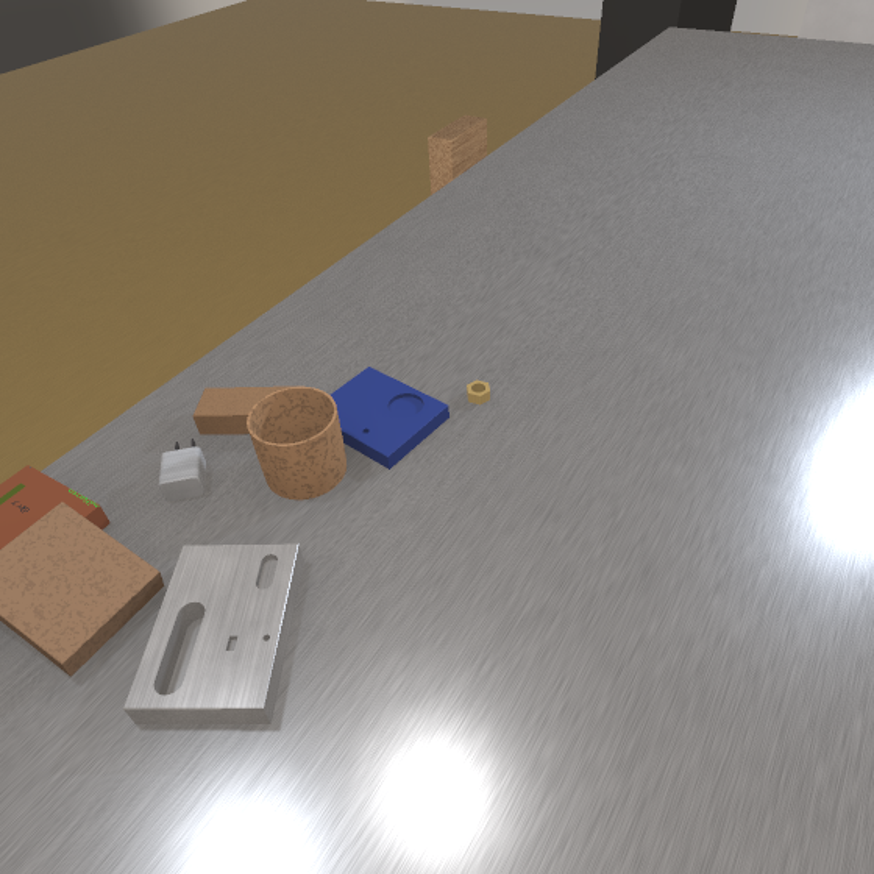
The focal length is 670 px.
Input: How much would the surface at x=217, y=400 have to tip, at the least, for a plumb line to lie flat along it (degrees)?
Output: 90 deg.
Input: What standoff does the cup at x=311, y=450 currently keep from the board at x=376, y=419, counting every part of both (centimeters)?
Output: 0.7 cm.
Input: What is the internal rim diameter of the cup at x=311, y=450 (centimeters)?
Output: 6.2 cm.
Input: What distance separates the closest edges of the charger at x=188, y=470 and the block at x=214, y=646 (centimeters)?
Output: 6.3 cm.
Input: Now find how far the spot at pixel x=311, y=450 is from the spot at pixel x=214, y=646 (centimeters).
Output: 14.6 cm.
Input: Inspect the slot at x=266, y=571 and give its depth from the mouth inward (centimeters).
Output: 0.6 cm.
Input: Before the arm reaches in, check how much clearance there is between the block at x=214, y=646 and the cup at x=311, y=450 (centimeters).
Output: 5.6 cm.
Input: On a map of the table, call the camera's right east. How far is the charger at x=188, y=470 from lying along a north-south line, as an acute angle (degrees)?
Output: 10 deg.
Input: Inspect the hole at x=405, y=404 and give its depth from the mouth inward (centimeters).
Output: 0.4 cm.
